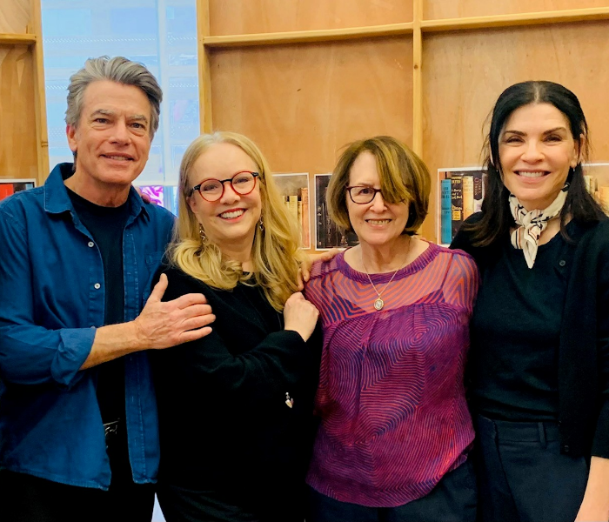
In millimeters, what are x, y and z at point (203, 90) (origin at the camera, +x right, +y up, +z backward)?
(-488, 823, -2809)

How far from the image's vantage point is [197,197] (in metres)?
1.71

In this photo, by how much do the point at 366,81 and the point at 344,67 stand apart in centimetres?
13

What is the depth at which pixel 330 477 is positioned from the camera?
164 cm

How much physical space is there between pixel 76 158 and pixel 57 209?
198 millimetres

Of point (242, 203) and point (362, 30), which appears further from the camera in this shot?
point (362, 30)

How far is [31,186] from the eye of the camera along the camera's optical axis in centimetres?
278

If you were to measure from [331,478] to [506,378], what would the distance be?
557 millimetres

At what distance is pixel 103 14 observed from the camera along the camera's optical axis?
3.39 meters

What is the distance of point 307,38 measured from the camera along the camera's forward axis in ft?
8.85

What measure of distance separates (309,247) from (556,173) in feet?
4.85

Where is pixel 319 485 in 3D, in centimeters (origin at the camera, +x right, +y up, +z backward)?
(4, -64, -166)

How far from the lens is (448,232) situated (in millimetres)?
2717

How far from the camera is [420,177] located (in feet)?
5.57

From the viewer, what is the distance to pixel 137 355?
67.0 inches

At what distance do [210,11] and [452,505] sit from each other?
7.88ft

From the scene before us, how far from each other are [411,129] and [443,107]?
174mm

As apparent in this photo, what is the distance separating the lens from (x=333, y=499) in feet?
5.33

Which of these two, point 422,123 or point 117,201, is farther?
point 422,123

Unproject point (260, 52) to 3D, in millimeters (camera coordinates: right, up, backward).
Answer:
(-212, 1005, -2816)

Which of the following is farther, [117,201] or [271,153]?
[271,153]
